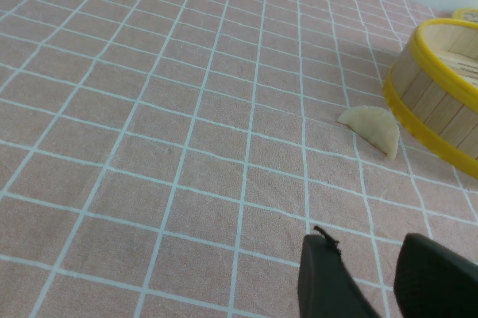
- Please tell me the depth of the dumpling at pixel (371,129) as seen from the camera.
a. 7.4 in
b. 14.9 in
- b.
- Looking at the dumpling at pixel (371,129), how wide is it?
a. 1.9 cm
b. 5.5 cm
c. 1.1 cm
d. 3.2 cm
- b.
